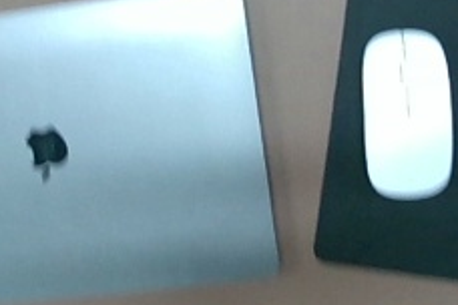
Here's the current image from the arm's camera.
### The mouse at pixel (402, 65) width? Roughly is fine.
60 millimeters

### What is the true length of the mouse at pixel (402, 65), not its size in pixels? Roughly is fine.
118 millimeters

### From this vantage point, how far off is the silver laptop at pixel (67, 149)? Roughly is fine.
555 millimeters

